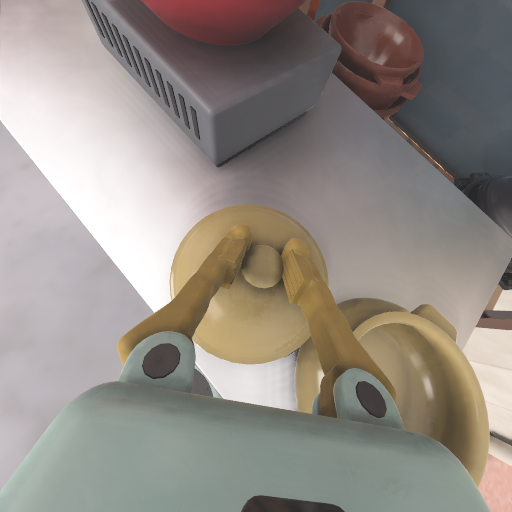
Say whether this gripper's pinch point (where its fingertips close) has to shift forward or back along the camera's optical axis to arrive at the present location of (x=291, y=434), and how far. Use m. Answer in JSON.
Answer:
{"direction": "back", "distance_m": 0.100}

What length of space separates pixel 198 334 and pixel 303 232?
12.9 centimetres

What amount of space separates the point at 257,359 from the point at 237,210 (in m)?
0.131

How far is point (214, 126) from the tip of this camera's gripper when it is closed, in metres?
0.152

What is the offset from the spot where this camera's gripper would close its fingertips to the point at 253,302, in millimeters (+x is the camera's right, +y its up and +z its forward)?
(-9, -40, 1)

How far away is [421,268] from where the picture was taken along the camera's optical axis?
0.276m

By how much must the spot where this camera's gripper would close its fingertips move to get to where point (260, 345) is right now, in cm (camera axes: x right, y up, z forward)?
(-0.4, -7.4, 0.5)

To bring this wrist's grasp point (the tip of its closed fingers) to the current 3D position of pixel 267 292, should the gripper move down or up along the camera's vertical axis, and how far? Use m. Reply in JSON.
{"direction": "down", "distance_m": 0.033}

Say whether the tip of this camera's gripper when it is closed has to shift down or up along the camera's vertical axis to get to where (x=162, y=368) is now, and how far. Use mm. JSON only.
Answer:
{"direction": "down", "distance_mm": 35}

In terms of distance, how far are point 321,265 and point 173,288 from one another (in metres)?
0.134

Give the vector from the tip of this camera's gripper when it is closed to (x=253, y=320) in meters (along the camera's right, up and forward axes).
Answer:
(-0.009, -0.053, 0.001)

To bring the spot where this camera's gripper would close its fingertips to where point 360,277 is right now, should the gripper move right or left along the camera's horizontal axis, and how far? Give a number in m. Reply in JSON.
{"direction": "right", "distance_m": 0.139}

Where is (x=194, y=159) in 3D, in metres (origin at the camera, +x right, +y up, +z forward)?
(-0.089, 0.139, 0.263)

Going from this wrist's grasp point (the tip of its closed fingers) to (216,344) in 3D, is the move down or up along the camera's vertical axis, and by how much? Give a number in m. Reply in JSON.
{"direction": "down", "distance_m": 0.074}

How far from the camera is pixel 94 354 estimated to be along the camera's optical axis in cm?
91.0

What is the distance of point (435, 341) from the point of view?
18.4cm

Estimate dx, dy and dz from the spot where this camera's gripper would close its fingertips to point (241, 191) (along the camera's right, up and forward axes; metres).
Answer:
(-0.028, 0.087, 0.126)

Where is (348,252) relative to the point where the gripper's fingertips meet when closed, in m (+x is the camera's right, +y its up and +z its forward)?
(0.126, 0.000, 0.128)

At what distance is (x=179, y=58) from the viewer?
7.40 inches

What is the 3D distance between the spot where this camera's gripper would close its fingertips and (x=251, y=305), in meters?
0.043
